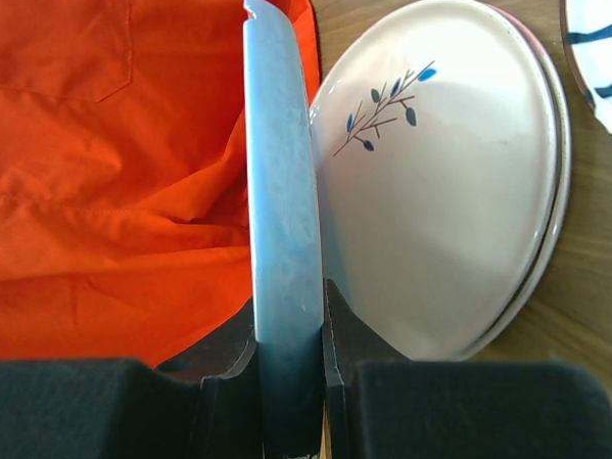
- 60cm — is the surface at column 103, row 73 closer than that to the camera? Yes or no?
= yes
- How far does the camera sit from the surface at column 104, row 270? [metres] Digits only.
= 0.254
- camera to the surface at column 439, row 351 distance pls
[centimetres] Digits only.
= 18.0
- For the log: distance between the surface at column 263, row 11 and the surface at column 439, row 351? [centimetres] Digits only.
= 15.3
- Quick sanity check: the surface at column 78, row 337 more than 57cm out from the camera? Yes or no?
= no
